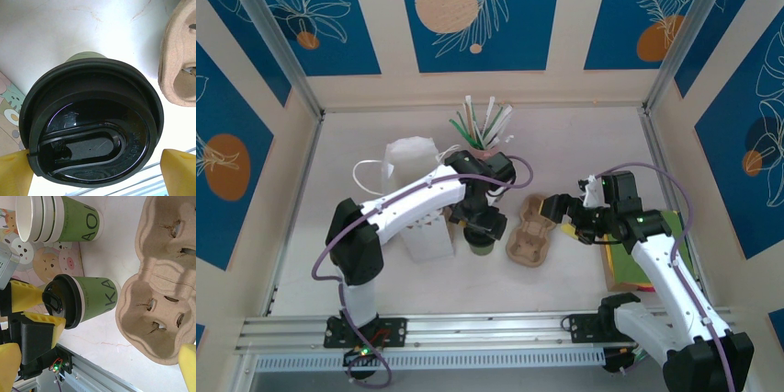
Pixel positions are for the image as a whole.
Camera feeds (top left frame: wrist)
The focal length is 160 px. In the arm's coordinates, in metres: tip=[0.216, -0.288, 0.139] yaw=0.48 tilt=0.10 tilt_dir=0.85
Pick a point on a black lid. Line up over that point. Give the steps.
Black lid: at (90, 126)
Spot straight below the gripper: (97, 157)
Error right in the picture: about -0.004 m
Error up in the picture: about 0.023 m
Picture right, in the arm's axes = (cos(yaw), sin(yaw)) = (cos(0.48), sin(0.48)) = (0.887, 0.462)
Picture up, in the arm's axes = (-sin(yaw), cos(yaw)) = (-0.462, 0.887)
Move = error right * picture right + error up * picture up = -0.004 * (0.887, 0.462) + 0.023 * (-0.462, 0.887) = (-0.014, 0.019) m
New position = tip + move = (0.216, -0.288) + (-0.014, 0.019) = (0.202, -0.269) m
Length of the move = sqrt((-0.014)^2 + 0.019^2) = 0.024 m
Lined up before moving (within 0.02 m)? 0.024 >= 0.02, so no
